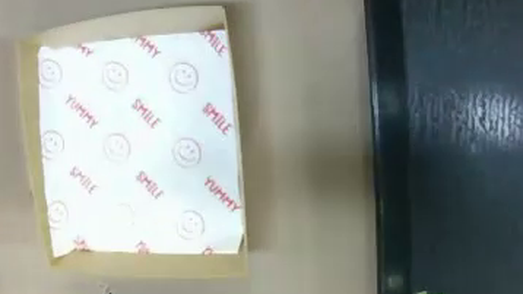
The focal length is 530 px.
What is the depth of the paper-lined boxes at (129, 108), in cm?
33.0
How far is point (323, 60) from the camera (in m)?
0.28
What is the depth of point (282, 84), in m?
0.29
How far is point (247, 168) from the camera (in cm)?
30.3
